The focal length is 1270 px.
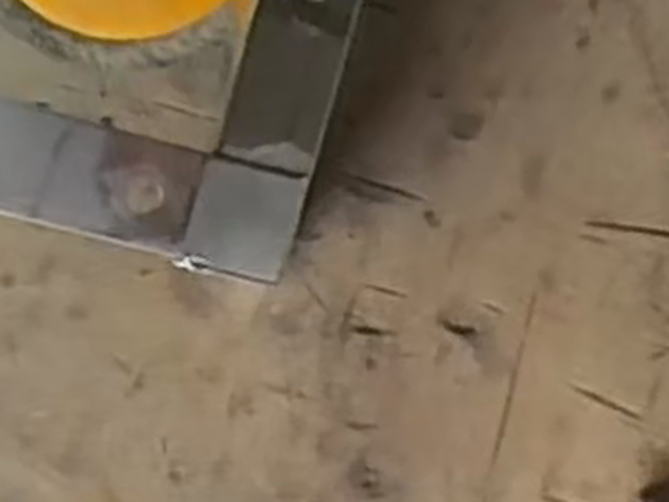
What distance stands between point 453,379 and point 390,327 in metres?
0.020

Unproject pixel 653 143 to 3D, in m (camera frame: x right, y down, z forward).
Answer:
(0.080, -0.027, 0.321)

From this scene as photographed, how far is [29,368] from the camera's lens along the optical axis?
0.338m

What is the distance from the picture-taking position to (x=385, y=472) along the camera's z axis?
327mm

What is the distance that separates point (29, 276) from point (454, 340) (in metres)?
0.113

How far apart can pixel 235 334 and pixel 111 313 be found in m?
0.034

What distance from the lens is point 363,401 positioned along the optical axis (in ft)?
1.075

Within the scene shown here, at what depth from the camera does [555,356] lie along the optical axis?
0.325m

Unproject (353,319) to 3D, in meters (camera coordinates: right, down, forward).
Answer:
(0.005, 0.018, 0.328)

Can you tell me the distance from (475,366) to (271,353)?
5.2 centimetres

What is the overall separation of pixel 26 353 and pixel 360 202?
9.8 centimetres

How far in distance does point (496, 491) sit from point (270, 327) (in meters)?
0.070

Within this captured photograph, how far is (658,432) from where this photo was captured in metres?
0.321

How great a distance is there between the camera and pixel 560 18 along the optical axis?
1.071 feet

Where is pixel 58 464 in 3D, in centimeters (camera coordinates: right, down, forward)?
(-7.3, 5.6, 33.6)

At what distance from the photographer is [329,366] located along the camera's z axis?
0.329 m

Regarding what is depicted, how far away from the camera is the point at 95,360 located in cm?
33.6

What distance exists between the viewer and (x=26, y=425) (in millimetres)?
337
